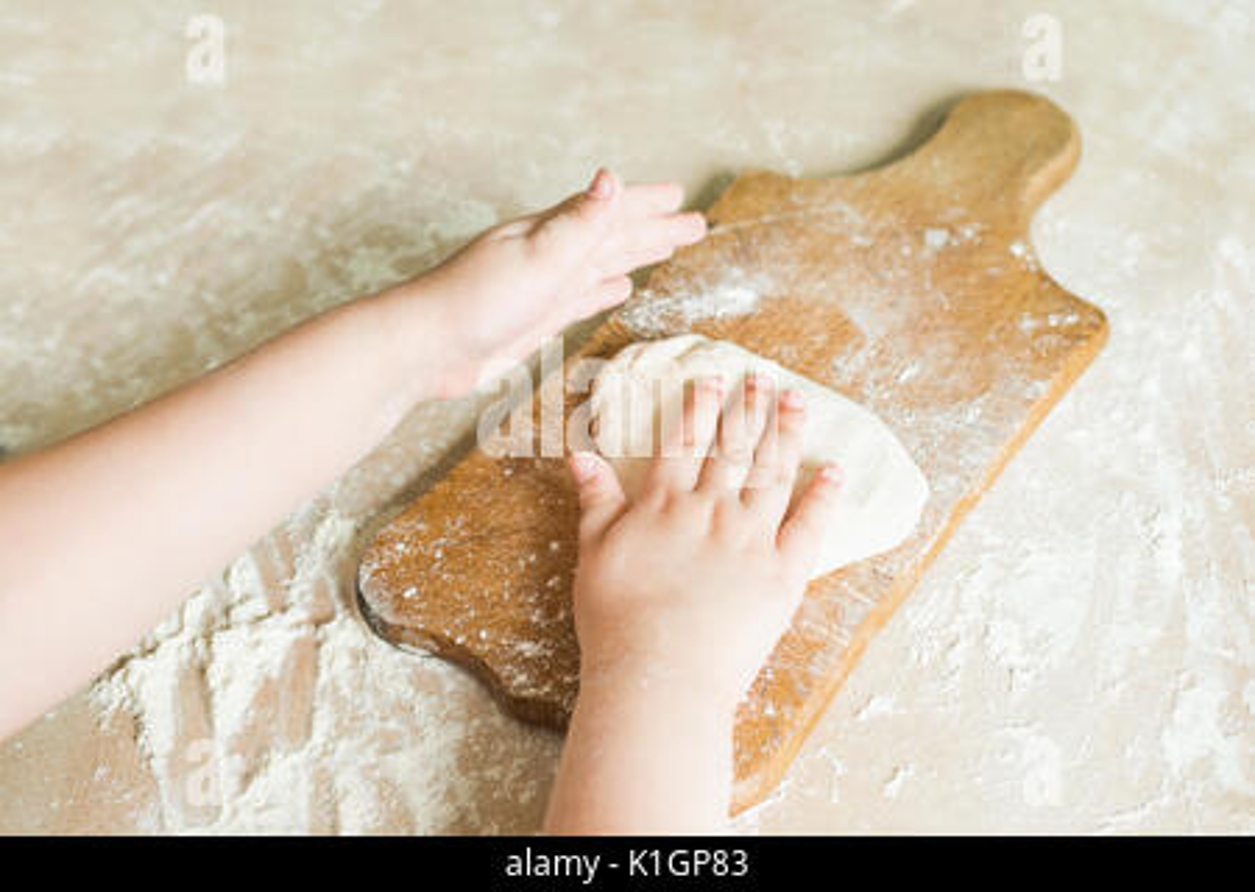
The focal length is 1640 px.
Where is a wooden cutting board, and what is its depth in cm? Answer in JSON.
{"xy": [829, 316], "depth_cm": 67.9}
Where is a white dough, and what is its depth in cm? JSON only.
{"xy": [826, 436], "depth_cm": 63.2}
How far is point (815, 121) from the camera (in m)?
0.807
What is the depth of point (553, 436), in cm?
65.2
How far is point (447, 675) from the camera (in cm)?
61.7
